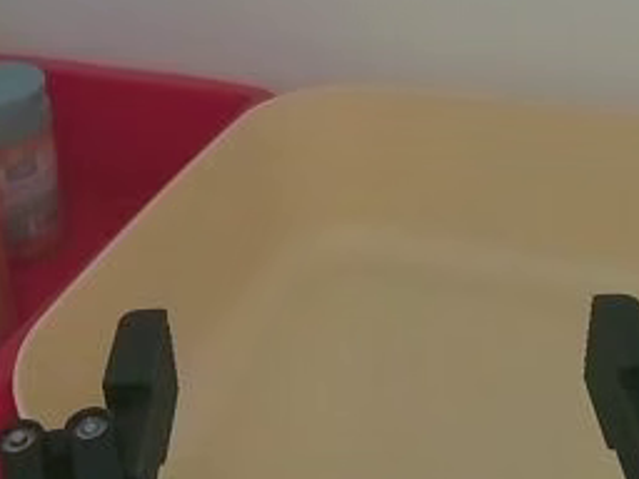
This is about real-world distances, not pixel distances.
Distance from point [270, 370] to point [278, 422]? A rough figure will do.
3 cm
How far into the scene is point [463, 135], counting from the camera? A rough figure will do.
42 cm
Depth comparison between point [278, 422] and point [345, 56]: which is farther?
Point [345, 56]
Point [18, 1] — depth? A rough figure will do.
49 cm
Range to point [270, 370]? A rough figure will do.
39 cm
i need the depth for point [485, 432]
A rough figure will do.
36 cm
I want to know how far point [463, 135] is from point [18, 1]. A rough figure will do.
24 cm
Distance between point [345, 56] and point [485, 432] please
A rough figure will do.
18 cm
